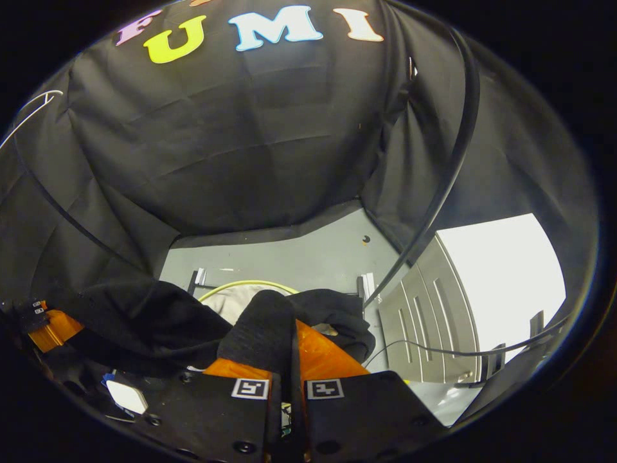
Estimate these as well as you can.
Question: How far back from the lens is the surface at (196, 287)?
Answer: around 925 mm

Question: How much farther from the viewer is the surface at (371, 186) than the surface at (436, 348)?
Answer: around 771 mm

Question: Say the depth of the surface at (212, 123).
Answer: around 621 mm

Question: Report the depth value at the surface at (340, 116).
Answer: around 712 mm

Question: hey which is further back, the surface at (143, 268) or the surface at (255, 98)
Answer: the surface at (143, 268)

